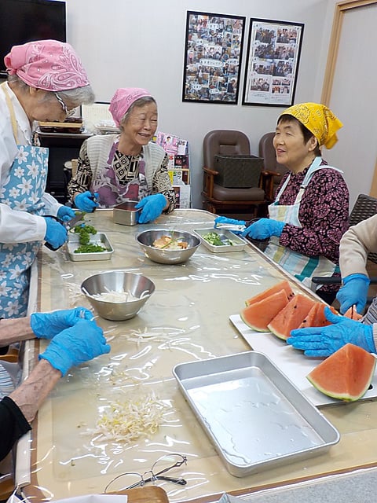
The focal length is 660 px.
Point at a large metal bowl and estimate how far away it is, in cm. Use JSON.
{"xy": [120, 287], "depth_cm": 194.0}
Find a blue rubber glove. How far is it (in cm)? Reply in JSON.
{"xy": [75, 346], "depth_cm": 153.0}
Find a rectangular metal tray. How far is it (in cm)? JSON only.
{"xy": [253, 413], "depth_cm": 146.1}
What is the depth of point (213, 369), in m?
1.563
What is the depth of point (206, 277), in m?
2.137
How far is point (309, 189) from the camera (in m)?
2.520
